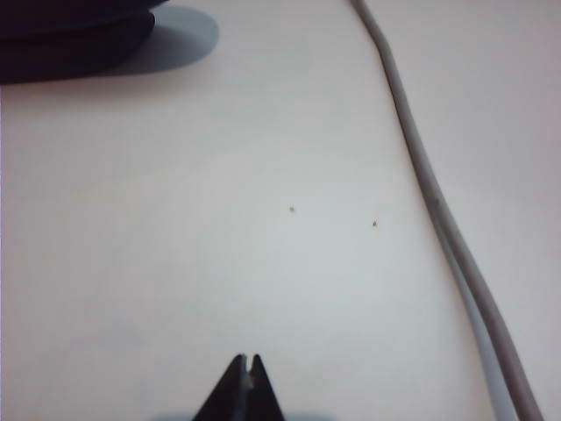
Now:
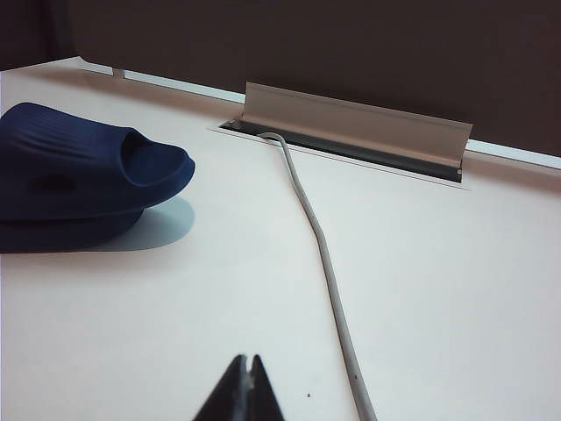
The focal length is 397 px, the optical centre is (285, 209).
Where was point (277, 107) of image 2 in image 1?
out of view
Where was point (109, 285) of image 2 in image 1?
[123, 114]
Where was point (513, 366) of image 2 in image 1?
out of view
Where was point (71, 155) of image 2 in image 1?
out of view
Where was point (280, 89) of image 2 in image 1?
out of view
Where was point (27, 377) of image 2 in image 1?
[37, 215]
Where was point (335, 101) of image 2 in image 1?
out of view
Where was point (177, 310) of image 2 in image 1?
[206, 139]
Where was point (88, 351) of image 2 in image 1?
[104, 185]
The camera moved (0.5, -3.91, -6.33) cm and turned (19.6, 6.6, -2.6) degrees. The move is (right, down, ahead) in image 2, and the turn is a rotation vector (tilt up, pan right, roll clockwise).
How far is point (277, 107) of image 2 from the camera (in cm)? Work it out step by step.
In image 1: out of view, so can't triangulate
Estimated depth ≈ 68.2 cm
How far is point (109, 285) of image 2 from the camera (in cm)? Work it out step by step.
In image 1: (123, 114)
Lens distortion: small
Without the rotation = (123, 114) rotated by (-19.6, -6.6, 2.6) degrees = (73, 242)
Disparity in y = 242 - 285 = -43 px
Pixels from centre = 242 - 209 = 33 px
Depth = (focal length × move down - pixels from centre × move ahead) / disparity = (397 × (-3.91) - 33 × (-6.33)) / (-43) = (-1552.27 - (-208.89)) / (-43) = -1343.38 / (-43) = 31.2 cm
